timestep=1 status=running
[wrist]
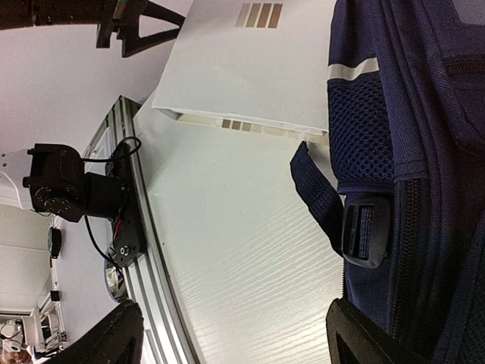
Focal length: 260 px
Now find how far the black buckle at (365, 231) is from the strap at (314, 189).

around 3.1 inches

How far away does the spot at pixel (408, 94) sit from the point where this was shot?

around 3.8 inches

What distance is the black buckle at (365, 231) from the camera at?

around 4.5 inches

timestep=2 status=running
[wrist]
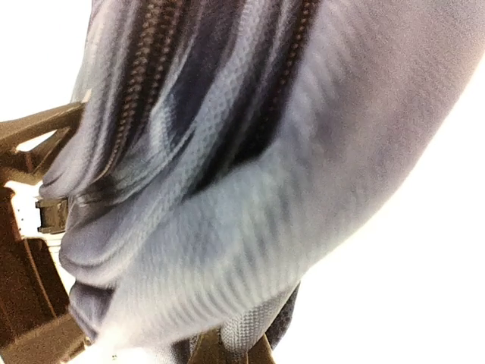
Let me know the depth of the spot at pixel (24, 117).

around 3.5 inches

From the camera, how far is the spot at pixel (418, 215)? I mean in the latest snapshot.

around 3.8 inches

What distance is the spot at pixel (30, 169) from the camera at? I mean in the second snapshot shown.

around 4.6 inches

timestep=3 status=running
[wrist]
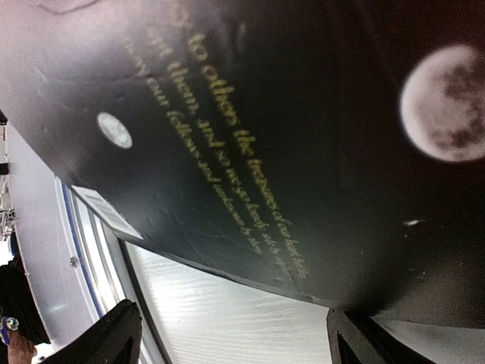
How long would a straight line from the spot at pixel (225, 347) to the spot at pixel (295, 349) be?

around 1.8 inches

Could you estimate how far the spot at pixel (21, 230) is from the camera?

around 16.4 inches

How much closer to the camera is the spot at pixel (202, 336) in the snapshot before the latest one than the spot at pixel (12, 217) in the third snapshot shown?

15.6 inches

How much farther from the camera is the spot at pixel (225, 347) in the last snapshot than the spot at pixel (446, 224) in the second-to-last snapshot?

1.8 inches

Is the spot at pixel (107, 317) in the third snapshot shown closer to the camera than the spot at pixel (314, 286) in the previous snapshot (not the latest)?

yes

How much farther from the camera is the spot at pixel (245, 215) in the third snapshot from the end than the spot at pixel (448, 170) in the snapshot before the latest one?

6.5 inches

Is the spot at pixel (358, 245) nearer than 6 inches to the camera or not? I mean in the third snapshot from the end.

yes

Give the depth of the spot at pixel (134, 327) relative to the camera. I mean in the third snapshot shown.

around 3.2 inches

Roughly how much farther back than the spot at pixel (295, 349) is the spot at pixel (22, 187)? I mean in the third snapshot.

around 10.0 inches

